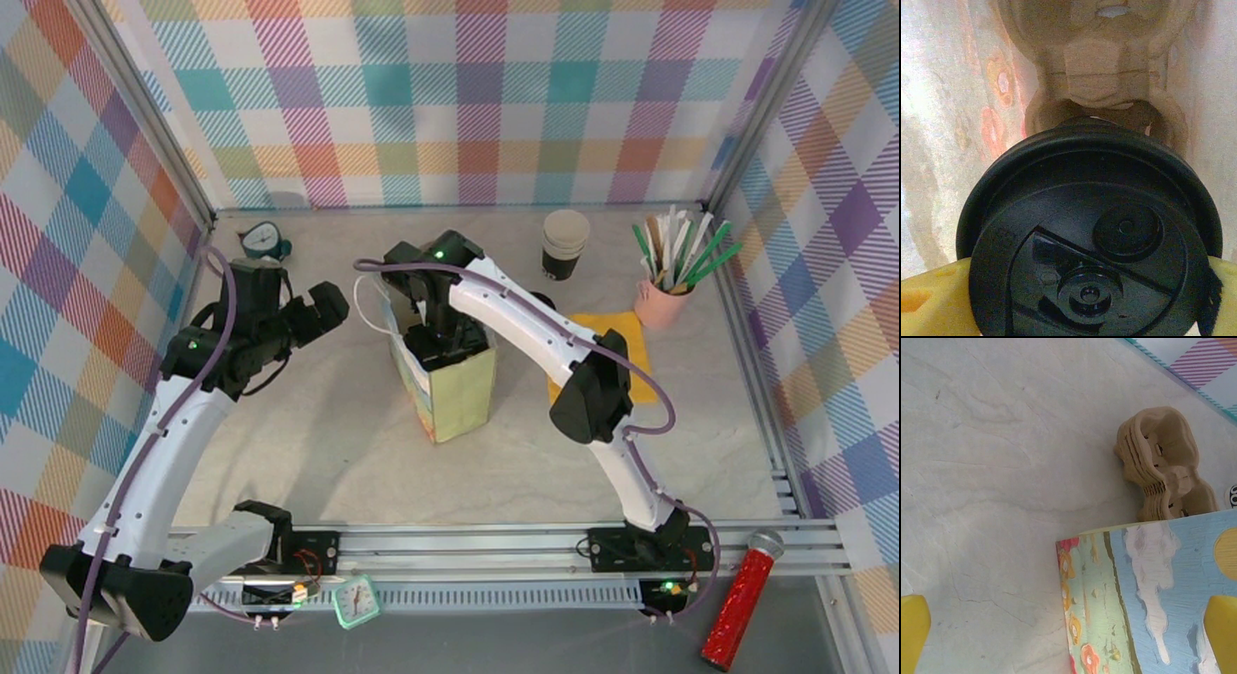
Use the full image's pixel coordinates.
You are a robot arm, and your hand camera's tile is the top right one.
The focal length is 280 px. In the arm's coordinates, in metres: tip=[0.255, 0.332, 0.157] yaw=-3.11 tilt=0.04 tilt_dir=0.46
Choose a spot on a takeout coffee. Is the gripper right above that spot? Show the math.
Takeout coffee: pixel (1088, 241)
Going straight down, the gripper lands at: (1089, 272)
Gap right in the picture ≈ 0.001 m
Gap up in the picture ≈ 0.018 m
Picture right, in the arm's axes = (cos(yaw), sin(yaw)) = (cos(-3.11), sin(-3.11)) = (-1.000, -0.032)
Picture up, in the arm's axes = (-sin(yaw), cos(yaw)) = (0.032, -1.000)
Move = gap right · picture right + gap up · picture up = 0.001 · (-1.000, -0.032) + 0.018 · (0.032, -1.000) = (0.000, -0.018) m
Goal = tip + move = (0.255, 0.332) + (0.000, -0.018) = (0.255, 0.314) m
Length of the move = √(0.000² + (-0.018)²) = 0.018 m
Lined up (within 0.02 m)? 0.018 < 0.02, so yes
